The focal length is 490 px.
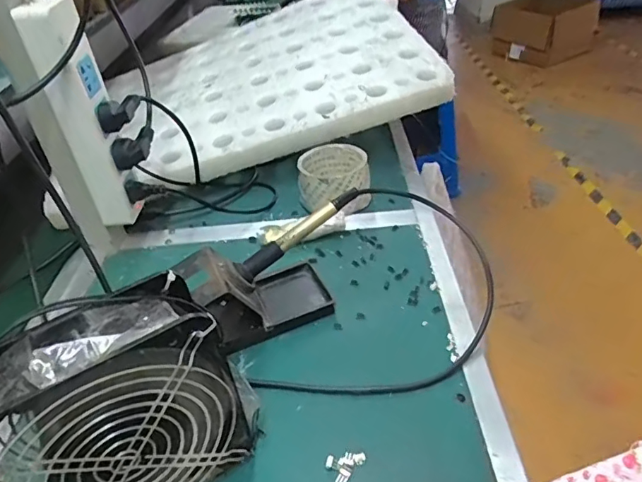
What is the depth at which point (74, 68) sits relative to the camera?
44.8 cm

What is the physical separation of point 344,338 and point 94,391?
23.0 cm

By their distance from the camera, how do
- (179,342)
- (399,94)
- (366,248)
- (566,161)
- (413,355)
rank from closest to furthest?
(179,342)
(413,355)
(366,248)
(399,94)
(566,161)

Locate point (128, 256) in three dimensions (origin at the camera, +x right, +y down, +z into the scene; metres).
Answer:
(-0.224, 0.018, 0.569)

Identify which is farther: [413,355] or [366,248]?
[366,248]

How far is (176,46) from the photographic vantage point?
115.6cm

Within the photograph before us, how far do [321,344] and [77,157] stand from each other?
308 mm

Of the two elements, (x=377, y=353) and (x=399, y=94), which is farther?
(x=399, y=94)

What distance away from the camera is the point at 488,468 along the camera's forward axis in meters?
0.337

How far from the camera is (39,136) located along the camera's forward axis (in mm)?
485

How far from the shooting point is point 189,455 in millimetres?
316

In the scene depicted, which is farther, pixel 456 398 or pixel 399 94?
pixel 399 94

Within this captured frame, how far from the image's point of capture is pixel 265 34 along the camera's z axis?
83.5cm

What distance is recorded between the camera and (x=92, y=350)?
25.1cm

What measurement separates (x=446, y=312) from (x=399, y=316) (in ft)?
0.142

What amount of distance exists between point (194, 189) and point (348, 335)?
0.334 metres

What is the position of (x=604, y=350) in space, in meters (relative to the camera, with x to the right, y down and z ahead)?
(0.792, 0.306, 1.368)

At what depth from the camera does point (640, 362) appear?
134.2 cm

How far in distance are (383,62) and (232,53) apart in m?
0.290

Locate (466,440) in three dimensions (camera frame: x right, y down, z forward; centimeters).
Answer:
(10.5, 14.4, 35.4)

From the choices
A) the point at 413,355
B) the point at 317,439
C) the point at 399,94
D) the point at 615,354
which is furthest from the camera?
the point at 615,354

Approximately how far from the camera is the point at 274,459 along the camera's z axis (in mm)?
355

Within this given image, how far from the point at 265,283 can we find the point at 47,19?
0.301 metres
